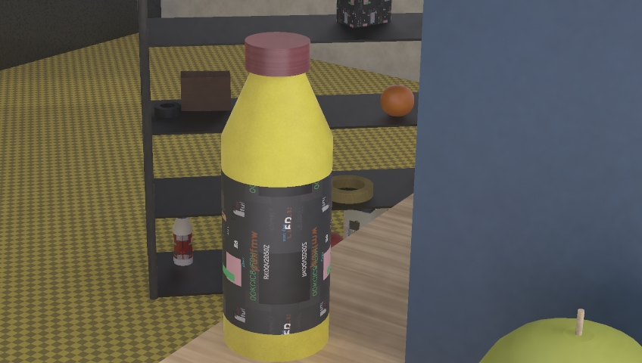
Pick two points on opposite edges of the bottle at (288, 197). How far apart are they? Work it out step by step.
True span ~ 5.2 cm
Edge pixels: (222, 197), (331, 197)
Span in pixels = 331 - 222 = 109 px
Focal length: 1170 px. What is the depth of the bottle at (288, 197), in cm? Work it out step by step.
Distance = focal length * true span / span in pixels = 1170 * 5.2 / 109 = 55.8 cm
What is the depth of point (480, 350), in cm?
54.5
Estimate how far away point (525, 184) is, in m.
0.51
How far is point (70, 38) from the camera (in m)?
4.40
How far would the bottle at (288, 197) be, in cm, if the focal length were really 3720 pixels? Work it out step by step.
Distance = focal length * true span / span in pixels = 3720 * 5.2 / 109 = 177.5 cm
